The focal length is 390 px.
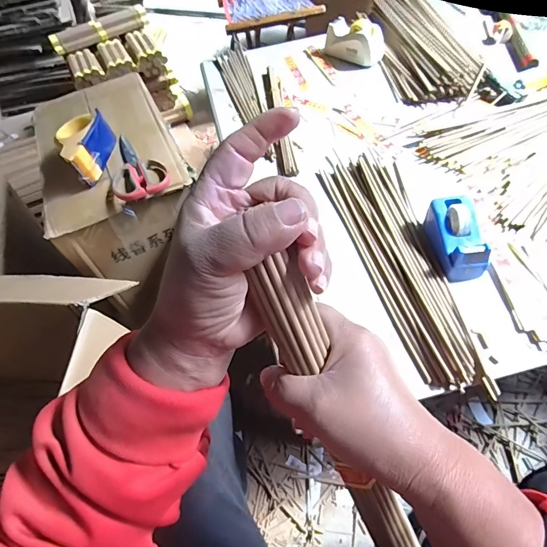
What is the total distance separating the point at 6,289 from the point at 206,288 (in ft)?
2.151

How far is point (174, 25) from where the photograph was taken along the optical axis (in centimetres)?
196.4

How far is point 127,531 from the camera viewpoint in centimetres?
23.3

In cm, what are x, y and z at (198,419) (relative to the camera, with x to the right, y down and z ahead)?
(-4.3, 8.4, 22.4)

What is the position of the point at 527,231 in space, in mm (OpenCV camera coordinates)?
(332, -55, 511)

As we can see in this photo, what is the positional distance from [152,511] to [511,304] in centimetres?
43.0

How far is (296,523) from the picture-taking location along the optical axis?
72.1cm

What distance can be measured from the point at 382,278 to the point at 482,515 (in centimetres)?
32.8

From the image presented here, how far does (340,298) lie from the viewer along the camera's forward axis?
49.0 centimetres

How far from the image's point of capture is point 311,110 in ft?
2.316

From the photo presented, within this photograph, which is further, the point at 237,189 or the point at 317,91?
the point at 317,91

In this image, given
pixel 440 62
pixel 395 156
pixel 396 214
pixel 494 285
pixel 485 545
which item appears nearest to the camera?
pixel 485 545

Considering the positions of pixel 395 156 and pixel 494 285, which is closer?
pixel 494 285

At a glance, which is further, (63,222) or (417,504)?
(63,222)

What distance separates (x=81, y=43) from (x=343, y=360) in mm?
1423

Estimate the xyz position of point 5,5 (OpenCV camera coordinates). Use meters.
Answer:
(-0.895, -0.893, 1.307)

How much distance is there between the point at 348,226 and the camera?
1.776 ft

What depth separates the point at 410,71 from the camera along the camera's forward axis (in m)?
0.726

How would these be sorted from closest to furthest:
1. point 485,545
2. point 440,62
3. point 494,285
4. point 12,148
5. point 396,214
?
1. point 485,545
2. point 494,285
3. point 396,214
4. point 440,62
5. point 12,148

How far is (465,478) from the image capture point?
7.67 inches

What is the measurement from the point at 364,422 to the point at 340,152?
512mm

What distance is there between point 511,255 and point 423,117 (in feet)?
0.998

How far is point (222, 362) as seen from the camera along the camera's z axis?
0.759ft
